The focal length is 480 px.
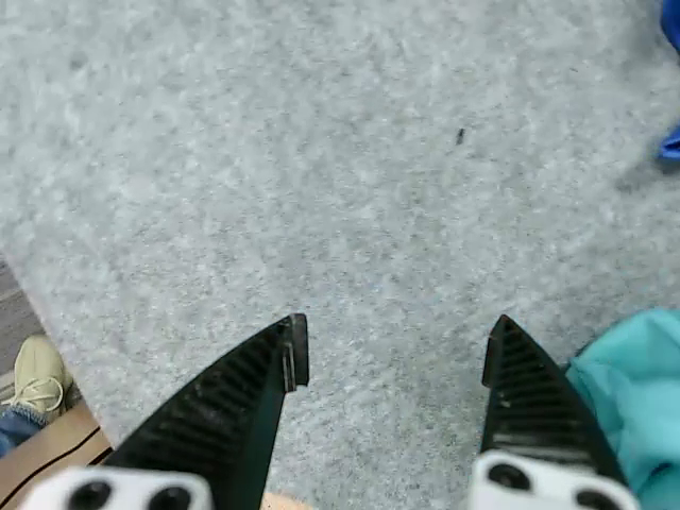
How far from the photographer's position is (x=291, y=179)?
0.733ft

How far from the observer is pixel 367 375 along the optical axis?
230 mm

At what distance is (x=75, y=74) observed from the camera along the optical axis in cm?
22.7

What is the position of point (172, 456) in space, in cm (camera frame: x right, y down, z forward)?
(-2.6, 3.5, 8.3)

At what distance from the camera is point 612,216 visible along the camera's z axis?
211 mm

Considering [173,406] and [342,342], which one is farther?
[342,342]

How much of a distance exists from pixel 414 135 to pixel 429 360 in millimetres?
103

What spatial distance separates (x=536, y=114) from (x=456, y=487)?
0.174 m

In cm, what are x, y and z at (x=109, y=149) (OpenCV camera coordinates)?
(-10.2, -4.8, 23.0)

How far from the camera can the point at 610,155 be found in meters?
0.209

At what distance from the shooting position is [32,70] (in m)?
0.226

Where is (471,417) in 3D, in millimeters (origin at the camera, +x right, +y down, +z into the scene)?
(68, 77, 225)

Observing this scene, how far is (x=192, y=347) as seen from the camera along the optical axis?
0.761 feet

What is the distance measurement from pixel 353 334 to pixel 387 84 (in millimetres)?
116

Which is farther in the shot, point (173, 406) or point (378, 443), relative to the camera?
point (378, 443)

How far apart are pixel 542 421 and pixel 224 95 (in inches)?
7.43

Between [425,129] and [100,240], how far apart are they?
0.534 ft

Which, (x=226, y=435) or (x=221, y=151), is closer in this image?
(x=226, y=435)

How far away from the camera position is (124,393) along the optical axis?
0.782ft

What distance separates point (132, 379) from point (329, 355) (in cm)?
9.7

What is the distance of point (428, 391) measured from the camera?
227mm
